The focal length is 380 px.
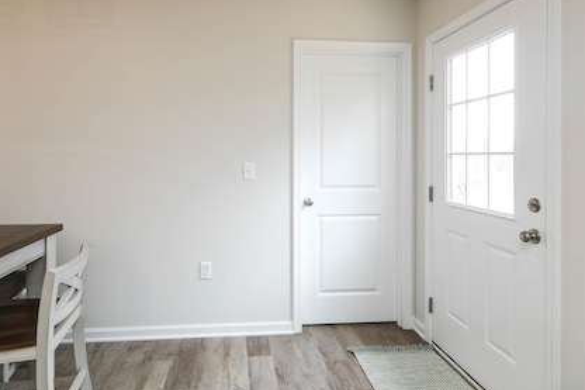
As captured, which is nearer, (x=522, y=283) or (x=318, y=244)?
(x=522, y=283)

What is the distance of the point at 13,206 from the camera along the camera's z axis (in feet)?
7.90

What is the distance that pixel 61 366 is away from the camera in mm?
2295

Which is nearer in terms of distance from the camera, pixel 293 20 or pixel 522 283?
pixel 522 283

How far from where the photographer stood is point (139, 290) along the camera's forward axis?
2596mm

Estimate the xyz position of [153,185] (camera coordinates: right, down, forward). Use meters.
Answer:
(-0.95, -0.07, 2.54)

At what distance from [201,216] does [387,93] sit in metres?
1.58

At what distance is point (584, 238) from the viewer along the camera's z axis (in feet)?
4.95

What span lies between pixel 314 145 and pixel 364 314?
4.19ft

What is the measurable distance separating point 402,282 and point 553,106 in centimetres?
164

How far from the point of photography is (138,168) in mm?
2509

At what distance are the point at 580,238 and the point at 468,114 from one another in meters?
0.89

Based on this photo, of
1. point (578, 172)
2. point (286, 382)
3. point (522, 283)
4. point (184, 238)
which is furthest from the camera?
point (184, 238)

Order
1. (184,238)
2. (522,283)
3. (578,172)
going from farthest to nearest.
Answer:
(184,238) > (522,283) > (578,172)

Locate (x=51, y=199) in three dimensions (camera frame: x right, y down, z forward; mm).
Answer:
(-1607, 23, 2441)

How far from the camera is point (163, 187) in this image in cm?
255

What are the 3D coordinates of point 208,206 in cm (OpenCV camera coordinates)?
(-58, 7, 261)

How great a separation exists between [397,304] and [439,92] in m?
1.53

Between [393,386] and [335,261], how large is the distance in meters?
0.86

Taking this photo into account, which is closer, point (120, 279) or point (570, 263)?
point (570, 263)

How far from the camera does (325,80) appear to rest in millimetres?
2648

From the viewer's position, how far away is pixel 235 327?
107 inches

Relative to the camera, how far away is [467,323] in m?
2.27
